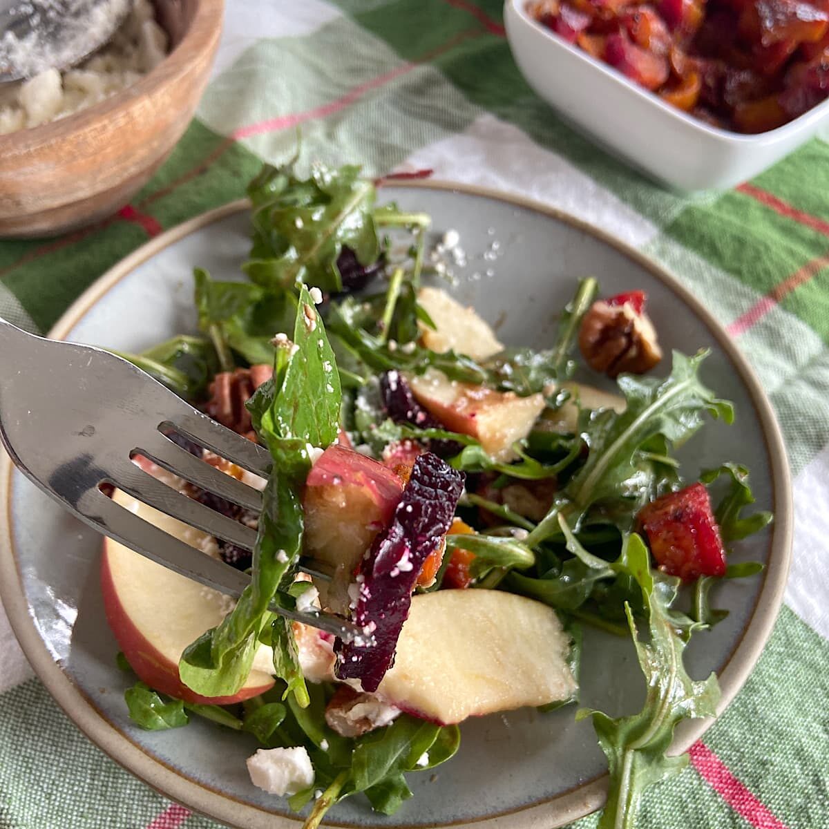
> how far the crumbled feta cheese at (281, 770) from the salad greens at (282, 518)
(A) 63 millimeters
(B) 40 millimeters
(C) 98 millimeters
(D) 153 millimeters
A
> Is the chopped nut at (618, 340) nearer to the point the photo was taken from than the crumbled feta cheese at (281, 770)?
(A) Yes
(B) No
B
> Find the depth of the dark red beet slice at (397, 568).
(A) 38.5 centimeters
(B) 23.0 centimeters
B
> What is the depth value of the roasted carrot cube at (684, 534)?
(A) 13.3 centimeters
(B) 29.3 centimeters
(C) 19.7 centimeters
B
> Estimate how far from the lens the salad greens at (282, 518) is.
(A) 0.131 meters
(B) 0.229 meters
B
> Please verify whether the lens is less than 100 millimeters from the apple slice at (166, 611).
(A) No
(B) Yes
A
